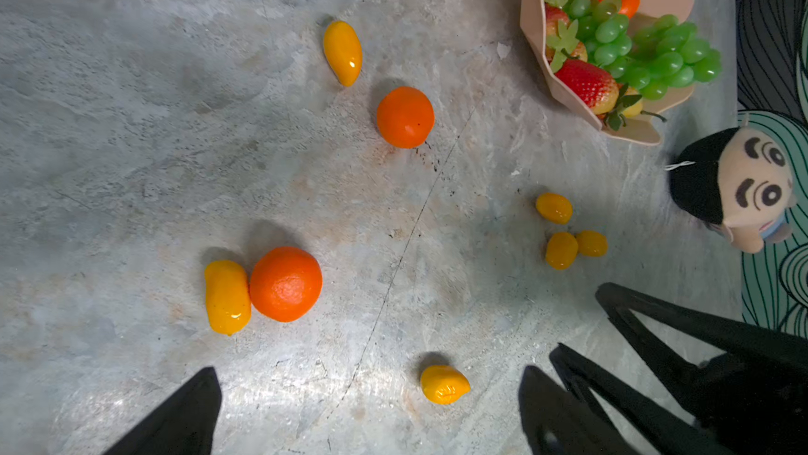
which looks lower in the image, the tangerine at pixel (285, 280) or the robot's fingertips The robot's fingertips are lower in the image.
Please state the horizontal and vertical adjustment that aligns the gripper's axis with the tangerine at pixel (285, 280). It's 4.9 cm left and 3.1 cm down in the gripper's frame.
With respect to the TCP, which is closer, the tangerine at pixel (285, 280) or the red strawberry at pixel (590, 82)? It's the tangerine.
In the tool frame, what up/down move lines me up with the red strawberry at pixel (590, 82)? Move the gripper 5.2 cm up.
